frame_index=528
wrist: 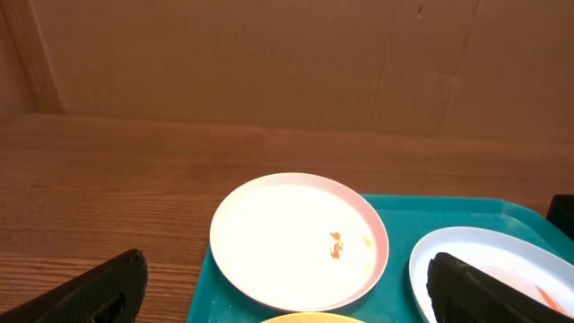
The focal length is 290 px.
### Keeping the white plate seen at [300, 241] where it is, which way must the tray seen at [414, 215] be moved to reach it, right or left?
Left.

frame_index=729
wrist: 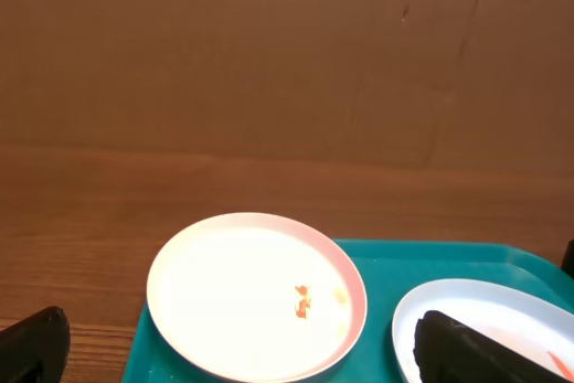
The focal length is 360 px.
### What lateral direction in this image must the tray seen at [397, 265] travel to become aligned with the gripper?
Left.

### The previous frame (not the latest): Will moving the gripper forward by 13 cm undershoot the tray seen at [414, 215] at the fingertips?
Yes.

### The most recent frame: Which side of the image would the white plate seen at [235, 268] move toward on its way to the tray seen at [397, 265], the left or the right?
Right.

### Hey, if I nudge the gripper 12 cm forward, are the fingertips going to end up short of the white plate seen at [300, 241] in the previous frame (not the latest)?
Yes.

